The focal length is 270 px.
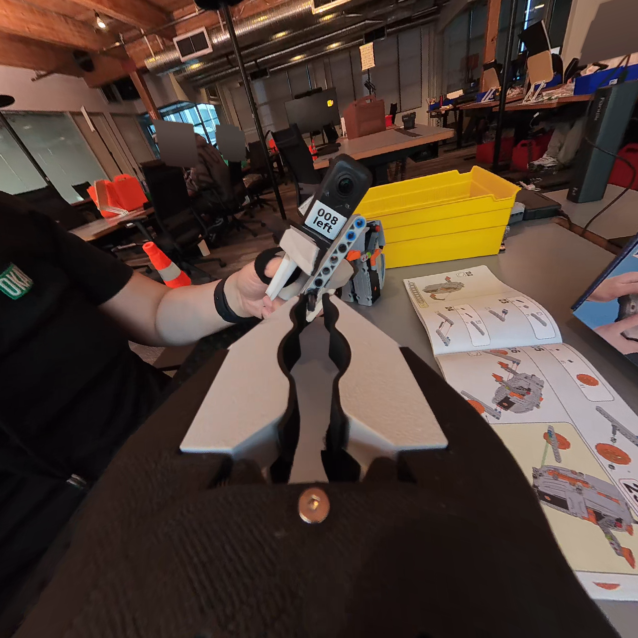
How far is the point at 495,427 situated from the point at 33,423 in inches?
15.63

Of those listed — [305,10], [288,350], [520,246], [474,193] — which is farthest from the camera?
[305,10]

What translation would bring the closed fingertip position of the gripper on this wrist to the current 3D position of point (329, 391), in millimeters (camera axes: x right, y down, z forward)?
(13, 92, 137)

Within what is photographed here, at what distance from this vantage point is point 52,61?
4.50 m

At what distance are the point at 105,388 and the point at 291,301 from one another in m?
0.29

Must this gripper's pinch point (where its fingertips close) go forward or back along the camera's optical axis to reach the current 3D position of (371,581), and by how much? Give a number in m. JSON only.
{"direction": "back", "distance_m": 0.112}

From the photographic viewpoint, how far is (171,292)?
412 millimetres

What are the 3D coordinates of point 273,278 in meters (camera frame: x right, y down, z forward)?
(-0.036, -0.032, 0.211)

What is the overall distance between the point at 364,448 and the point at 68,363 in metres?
0.33

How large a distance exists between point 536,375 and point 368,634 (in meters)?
0.28

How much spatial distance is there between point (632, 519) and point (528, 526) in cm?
20.1

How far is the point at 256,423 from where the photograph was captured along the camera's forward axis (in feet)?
0.23

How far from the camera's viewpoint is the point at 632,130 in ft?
6.73

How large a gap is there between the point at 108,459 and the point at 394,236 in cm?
47.3

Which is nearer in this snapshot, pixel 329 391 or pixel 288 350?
pixel 288 350

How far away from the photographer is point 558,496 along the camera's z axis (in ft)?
0.58

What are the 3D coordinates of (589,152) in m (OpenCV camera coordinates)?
(0.491, -0.303, 0.486)

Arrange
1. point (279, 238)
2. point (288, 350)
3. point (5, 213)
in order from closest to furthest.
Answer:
point (288, 350)
point (279, 238)
point (5, 213)

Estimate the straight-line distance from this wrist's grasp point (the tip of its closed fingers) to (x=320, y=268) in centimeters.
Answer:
1.8

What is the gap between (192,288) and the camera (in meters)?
0.39

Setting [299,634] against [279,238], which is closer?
[299,634]

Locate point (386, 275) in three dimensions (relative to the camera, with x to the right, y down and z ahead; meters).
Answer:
(0.118, -0.075, 0.468)

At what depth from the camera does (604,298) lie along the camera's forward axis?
246mm

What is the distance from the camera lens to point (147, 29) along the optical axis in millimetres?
4558

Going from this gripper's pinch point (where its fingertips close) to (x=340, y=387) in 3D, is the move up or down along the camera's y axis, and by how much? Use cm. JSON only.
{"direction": "down", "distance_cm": 3.4}

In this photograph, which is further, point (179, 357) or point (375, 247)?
point (179, 357)

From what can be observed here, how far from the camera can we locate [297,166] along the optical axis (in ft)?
6.61
